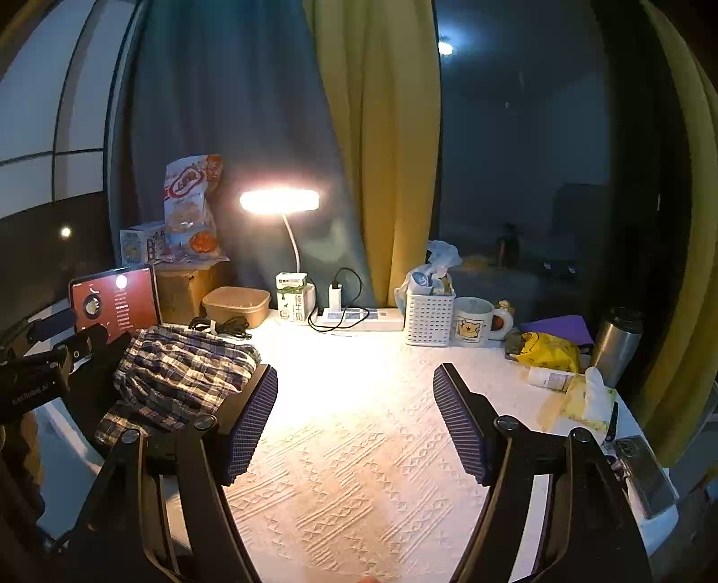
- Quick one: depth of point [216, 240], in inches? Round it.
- around 25 inches
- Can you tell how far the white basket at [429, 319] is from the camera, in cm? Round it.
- around 54 centimetres
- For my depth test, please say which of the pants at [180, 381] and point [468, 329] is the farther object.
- point [468, 329]
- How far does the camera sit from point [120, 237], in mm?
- around 557 millimetres
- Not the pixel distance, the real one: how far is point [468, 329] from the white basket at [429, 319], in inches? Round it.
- around 3 inches
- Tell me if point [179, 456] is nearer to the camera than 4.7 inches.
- yes
